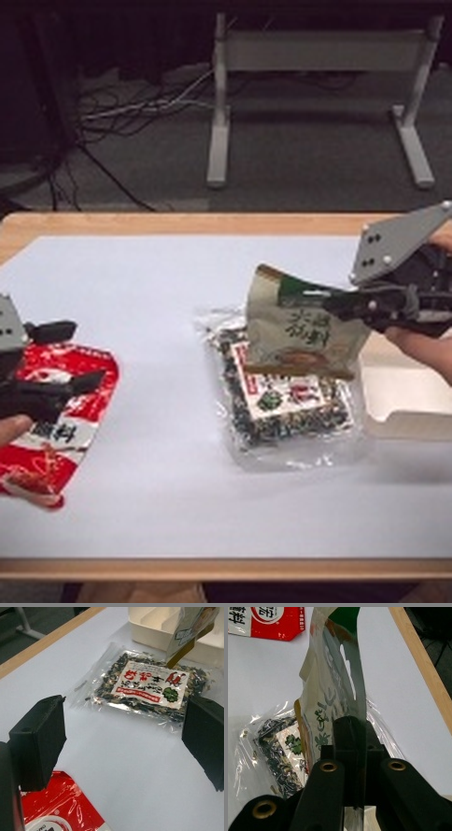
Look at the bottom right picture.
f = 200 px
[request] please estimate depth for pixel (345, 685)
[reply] Maybe 9.7 centimeters.
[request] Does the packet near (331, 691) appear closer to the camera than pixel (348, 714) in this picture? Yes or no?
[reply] No.
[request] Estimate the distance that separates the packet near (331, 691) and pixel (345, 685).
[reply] Estimated: 2.6 centimeters.
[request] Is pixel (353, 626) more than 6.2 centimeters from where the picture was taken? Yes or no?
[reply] Yes.
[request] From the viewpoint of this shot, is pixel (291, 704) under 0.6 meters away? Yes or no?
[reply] Yes.
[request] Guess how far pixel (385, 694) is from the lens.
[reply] 41.5 centimeters or so.
